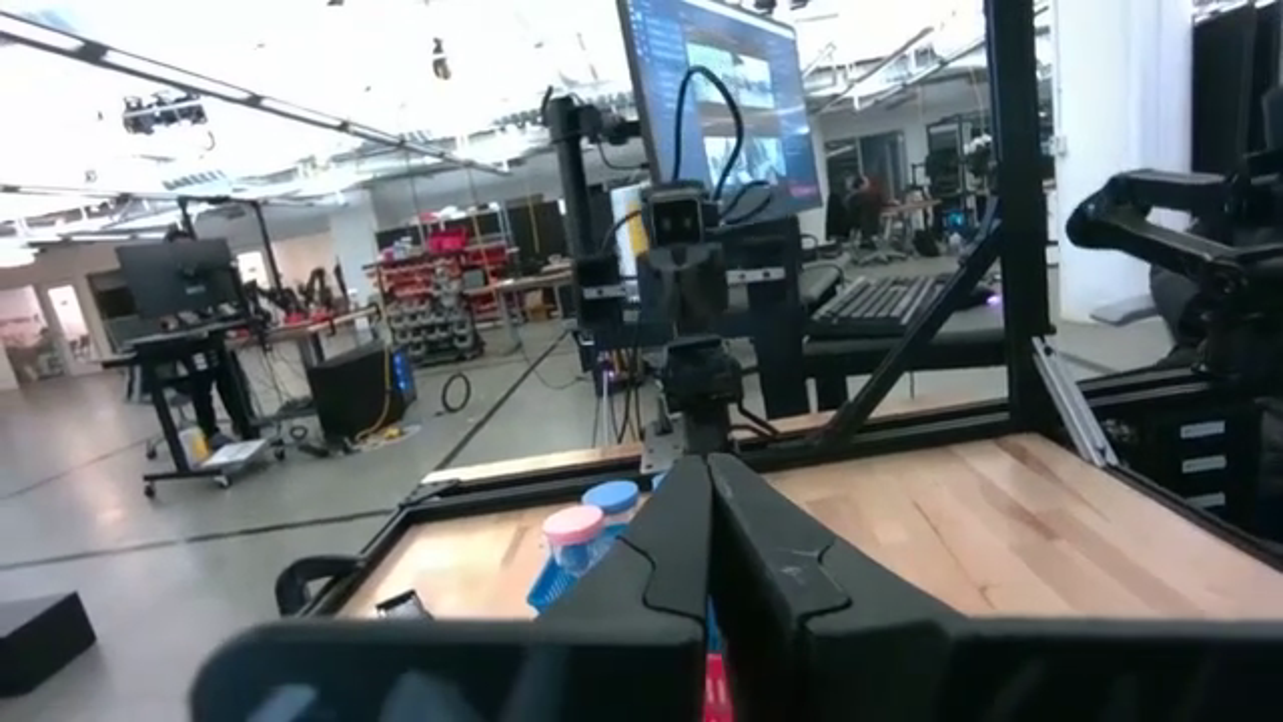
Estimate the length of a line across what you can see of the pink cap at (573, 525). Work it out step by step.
True size ~ 4.1 cm
Edge pixels: (544, 525), (602, 525)
Size in pixels = 602 - 544 = 58 px
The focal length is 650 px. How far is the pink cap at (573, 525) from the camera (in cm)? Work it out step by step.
Depth = focal length * true size / size in pixels = 650 * 4.1 / 58 = 45.9 cm
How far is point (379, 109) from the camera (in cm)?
487.6
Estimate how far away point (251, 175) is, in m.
4.99
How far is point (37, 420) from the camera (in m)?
5.21
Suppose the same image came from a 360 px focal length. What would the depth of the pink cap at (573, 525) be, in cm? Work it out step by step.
Depth = focal length * true size / size in pixels = 360 * 4.1 / 58 = 25.4 cm
